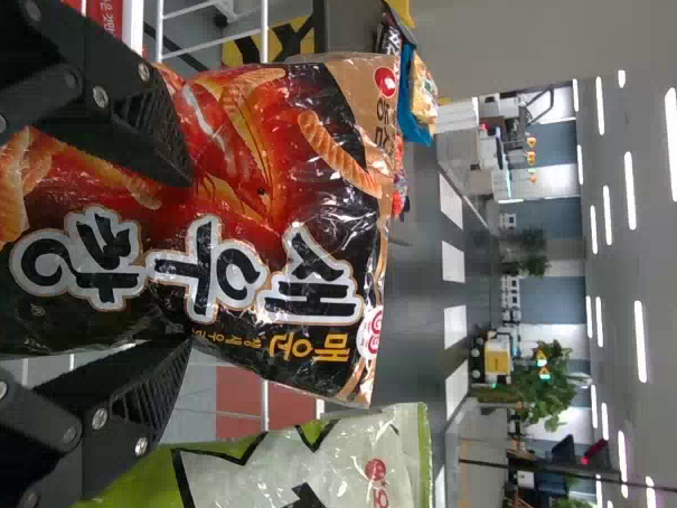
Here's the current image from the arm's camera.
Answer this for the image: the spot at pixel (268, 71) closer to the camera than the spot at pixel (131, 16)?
yes
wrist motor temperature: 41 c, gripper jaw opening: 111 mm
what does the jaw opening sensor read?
111 mm
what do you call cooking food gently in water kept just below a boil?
simmering
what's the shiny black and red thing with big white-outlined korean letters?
it's a bag of spicy shrimp snacks.
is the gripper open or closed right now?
it's open, with a gap between its fingers.
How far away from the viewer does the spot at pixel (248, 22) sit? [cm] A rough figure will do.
around 185 centimeters
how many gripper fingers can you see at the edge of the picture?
two fingers
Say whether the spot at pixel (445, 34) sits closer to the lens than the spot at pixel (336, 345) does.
no
